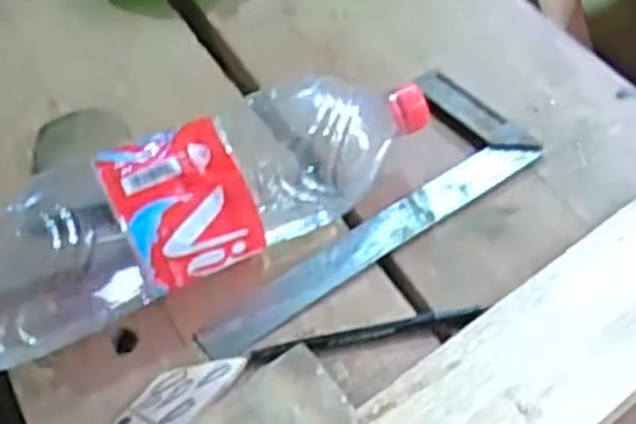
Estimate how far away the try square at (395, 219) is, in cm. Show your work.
Opposite edges: (197, 343), (522, 129)
Real size ≈ 24.9 cm
Size in pixels = √((522 - 197)² + (343 - 129)²) = 389 px
Focal length ≈ 870 px
Depth = focal length · real size / size in pixels = 870 · 24.9 / 389 = 55.7 cm
